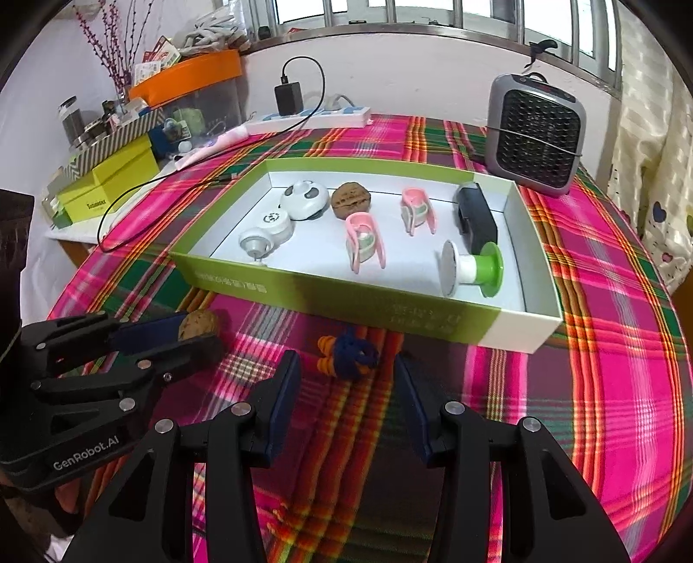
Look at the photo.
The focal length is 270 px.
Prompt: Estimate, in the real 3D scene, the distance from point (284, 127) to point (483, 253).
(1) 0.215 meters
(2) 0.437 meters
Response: 2

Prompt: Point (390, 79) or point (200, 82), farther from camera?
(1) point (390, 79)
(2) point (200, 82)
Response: 1

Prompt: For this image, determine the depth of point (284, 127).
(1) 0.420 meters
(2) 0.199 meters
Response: 1

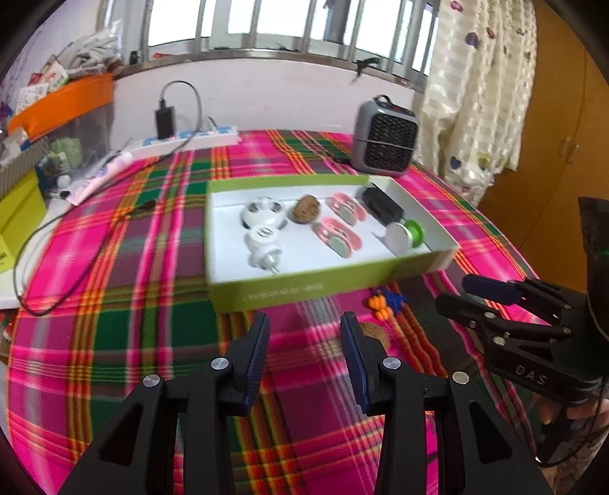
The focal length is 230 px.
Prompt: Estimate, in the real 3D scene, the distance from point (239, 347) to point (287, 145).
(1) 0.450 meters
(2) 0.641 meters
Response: 1

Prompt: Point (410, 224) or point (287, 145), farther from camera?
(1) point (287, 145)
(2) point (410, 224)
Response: 1

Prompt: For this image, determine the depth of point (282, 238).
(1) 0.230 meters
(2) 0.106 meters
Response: 1

